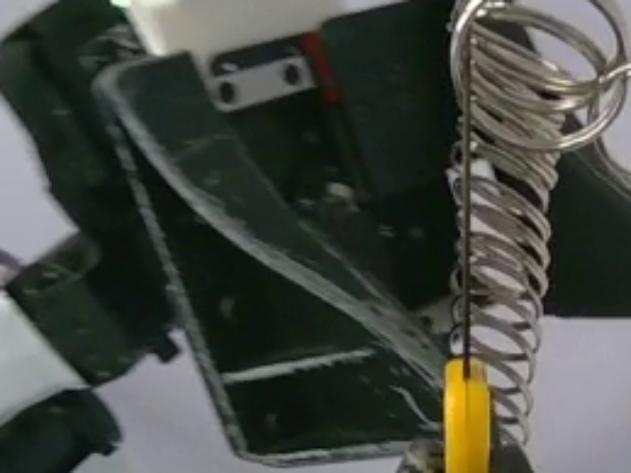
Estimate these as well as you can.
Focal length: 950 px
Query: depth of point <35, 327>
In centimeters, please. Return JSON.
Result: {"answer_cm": 43.1}
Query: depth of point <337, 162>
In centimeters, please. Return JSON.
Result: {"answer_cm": 26.9}
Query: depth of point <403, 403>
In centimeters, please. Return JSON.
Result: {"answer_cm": 20.1}
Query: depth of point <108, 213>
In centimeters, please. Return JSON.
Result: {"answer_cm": 36.3}
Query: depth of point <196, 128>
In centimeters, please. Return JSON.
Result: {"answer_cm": 22.6}
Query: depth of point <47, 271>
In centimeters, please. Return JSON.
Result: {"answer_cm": 39.8}
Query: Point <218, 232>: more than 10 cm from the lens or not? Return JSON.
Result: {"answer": true}
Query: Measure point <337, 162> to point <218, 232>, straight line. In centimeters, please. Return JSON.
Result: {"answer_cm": 5.0}
